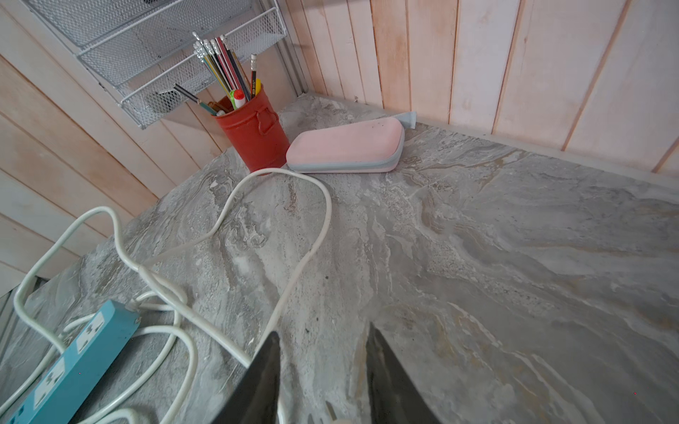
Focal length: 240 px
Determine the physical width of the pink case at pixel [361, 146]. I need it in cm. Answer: 7.2
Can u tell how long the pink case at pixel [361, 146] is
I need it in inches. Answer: 6.8
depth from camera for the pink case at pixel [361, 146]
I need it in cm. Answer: 31.5
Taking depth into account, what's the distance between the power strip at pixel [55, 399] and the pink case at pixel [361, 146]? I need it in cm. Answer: 41.6
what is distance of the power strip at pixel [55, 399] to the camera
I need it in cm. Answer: 23.7
